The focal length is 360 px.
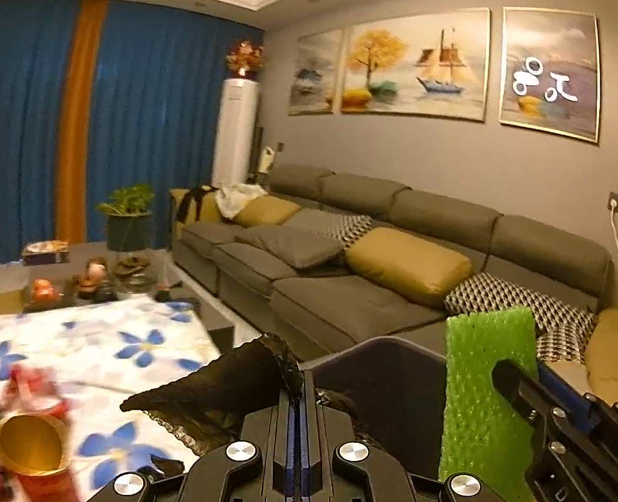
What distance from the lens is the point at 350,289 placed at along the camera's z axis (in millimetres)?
1663

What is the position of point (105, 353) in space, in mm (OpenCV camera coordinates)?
(-293, 140, 439)

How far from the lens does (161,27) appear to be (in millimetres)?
2664

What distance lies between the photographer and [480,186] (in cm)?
184.5

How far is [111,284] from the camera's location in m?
1.04

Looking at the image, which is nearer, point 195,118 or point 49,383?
point 49,383

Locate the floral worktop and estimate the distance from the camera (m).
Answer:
[137, 344], 0.481 m

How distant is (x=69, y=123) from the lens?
2.39m

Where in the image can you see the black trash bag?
(219, 385)

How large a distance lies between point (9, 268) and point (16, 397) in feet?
9.49

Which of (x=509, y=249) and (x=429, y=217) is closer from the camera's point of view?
(x=509, y=249)

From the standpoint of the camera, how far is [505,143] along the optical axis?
1.70m

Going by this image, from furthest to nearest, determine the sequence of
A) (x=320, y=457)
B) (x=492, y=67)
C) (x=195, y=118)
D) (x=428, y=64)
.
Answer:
1. (x=195, y=118)
2. (x=428, y=64)
3. (x=492, y=67)
4. (x=320, y=457)

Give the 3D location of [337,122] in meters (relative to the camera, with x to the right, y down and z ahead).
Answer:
(0.226, -1.004, 2.666)

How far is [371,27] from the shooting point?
2.32 m

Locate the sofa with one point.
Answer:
(358,280)

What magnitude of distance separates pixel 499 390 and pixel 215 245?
82.37 inches

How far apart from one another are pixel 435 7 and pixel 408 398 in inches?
97.11

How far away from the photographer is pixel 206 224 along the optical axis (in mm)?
2542

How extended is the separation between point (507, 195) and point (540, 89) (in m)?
0.65
